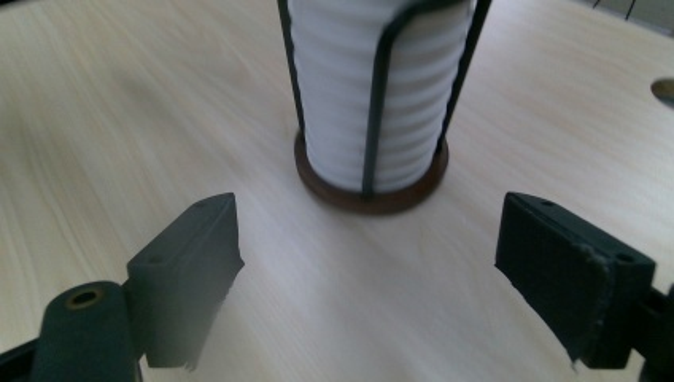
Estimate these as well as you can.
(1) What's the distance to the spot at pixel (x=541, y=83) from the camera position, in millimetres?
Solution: 297
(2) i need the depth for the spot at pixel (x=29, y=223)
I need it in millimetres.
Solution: 220
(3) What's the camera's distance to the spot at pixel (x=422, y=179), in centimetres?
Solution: 22.2
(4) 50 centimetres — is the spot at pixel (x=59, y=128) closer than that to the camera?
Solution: yes
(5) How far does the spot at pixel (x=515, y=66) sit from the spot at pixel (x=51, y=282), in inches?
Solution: 15.1
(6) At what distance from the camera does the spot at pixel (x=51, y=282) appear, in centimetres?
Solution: 19.7
